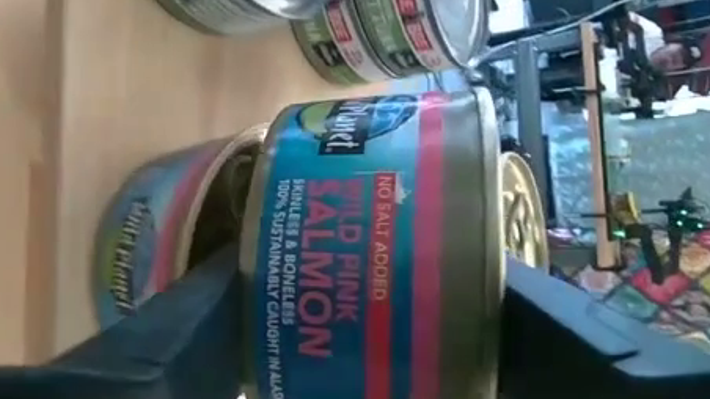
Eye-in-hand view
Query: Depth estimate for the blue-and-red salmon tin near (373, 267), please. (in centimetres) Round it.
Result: 8 centimetres
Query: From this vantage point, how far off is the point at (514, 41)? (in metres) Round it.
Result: 2.99 metres
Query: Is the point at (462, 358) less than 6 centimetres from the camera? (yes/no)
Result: no
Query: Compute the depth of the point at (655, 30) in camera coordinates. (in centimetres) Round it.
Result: 332 centimetres
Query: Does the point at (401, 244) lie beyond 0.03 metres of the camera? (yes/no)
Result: yes
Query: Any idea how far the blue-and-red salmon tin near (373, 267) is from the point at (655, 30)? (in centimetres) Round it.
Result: 390 centimetres
